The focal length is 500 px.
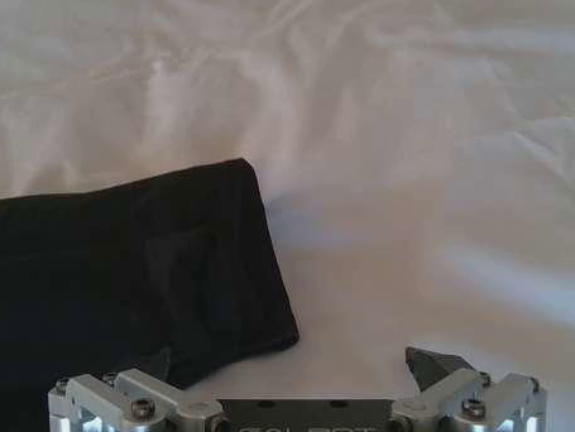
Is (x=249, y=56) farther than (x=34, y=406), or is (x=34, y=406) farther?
(x=249, y=56)

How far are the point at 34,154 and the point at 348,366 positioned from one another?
0.279 meters

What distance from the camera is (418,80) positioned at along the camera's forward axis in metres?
0.345

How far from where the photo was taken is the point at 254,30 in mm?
462

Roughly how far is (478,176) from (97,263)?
0.698 ft

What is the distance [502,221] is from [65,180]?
0.918 ft

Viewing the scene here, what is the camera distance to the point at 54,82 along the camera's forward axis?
1.434 ft

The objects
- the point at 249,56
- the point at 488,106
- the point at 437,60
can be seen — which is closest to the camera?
the point at 488,106

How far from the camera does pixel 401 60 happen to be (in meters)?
0.362

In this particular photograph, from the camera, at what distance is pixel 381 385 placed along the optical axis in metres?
0.218

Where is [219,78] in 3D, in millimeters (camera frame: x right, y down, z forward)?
(-54, -107, 393)

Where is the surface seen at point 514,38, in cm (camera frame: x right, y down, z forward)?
(15.9, -12.4, 35.9)

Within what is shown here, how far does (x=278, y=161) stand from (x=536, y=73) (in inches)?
7.01

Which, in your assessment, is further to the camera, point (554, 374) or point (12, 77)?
point (12, 77)

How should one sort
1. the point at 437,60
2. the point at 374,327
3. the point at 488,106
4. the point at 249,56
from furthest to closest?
the point at 249,56
the point at 437,60
the point at 488,106
the point at 374,327

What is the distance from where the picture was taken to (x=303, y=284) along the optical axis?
10.25 inches

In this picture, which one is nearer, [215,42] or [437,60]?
[437,60]

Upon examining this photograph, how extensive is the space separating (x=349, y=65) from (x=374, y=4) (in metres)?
0.108

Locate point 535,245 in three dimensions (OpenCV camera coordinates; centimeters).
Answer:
(12.5, 1.5, 25.4)

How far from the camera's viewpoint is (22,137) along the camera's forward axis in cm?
37.6

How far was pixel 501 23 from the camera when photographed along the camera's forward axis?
1.237 ft

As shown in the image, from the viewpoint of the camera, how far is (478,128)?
0.311m
